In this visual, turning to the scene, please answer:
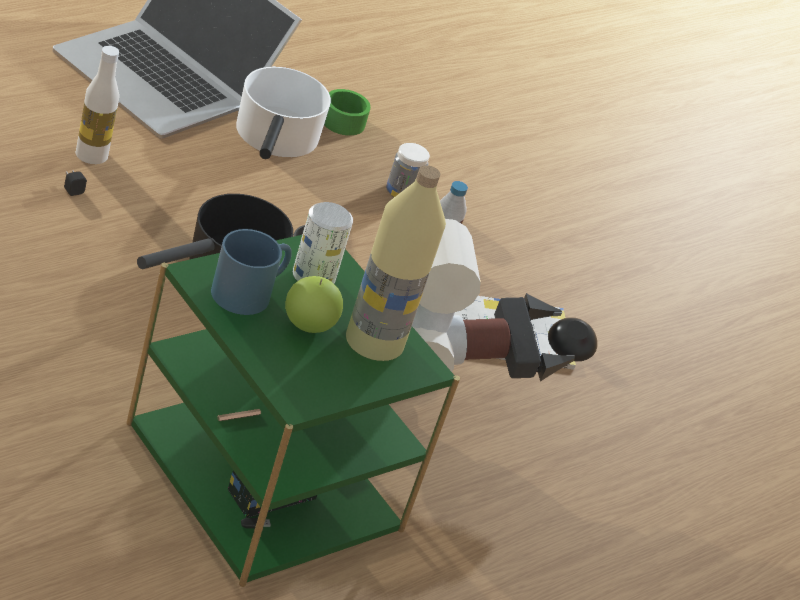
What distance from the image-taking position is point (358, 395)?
8.544ft

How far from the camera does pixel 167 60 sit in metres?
3.700

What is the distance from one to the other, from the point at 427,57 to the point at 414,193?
4.960 ft

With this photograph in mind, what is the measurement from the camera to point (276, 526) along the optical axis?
9.212 ft

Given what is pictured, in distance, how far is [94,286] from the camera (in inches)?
123.81

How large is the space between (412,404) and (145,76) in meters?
0.959

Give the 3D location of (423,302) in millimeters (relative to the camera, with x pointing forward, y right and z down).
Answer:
(2949, 37, 4)

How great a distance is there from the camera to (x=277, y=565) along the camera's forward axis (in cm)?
274.8

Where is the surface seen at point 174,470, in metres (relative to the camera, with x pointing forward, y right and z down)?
(2.843, -0.347, 0.262)

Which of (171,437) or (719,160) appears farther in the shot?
(719,160)

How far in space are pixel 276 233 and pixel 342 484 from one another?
28.74 inches

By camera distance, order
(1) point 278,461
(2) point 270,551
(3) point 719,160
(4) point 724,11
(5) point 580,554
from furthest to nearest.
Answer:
(4) point 724,11 → (3) point 719,160 → (5) point 580,554 → (2) point 270,551 → (1) point 278,461

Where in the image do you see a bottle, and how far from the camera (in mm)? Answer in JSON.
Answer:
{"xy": [398, 269], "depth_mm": 2566}

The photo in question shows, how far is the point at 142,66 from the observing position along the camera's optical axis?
12.013ft

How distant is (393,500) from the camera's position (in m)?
2.935

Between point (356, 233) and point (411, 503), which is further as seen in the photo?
point (356, 233)

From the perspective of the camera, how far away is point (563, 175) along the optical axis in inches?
148.32

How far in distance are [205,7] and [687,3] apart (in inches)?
52.50
